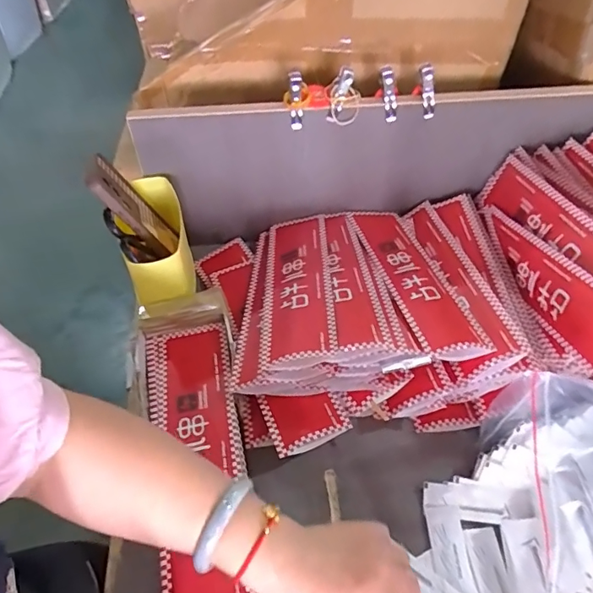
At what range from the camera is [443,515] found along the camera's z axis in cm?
44.9

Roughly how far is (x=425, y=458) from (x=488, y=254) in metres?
0.249

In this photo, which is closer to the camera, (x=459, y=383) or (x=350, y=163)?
(x=459, y=383)

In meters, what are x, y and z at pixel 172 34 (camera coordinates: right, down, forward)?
(-0.242, -0.513, 0.949)

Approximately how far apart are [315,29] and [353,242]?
260 mm

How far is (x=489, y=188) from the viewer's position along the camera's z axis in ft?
2.101

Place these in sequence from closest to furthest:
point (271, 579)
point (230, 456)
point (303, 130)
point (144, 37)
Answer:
1. point (271, 579)
2. point (230, 456)
3. point (303, 130)
4. point (144, 37)

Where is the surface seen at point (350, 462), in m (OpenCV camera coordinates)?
(0.055, 0.168, 0.491)

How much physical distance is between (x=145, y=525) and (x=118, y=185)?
0.372m

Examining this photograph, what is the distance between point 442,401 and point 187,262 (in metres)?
0.304

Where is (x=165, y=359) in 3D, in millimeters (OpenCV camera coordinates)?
(-144, 70, 537)

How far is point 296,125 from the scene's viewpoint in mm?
568

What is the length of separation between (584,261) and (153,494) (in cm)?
42.6

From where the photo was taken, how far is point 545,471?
0.439m

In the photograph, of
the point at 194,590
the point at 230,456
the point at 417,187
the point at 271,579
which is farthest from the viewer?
the point at 417,187

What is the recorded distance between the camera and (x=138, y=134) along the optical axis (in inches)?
21.84

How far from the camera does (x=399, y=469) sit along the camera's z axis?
48.5 centimetres

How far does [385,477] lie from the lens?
480 millimetres

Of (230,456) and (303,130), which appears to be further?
(303,130)

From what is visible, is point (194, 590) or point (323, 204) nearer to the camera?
point (194, 590)

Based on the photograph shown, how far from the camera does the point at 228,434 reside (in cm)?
46.7

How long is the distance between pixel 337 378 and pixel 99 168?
0.345 metres

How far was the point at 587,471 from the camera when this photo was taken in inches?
16.71
